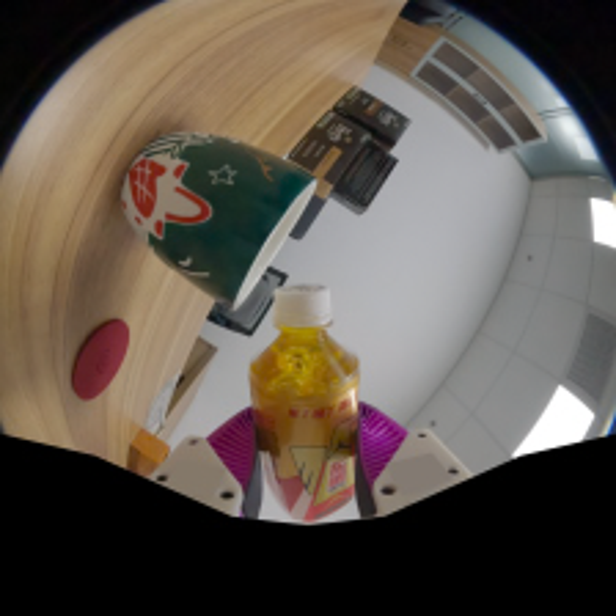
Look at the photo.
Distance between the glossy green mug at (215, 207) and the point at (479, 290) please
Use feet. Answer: 7.1 ft
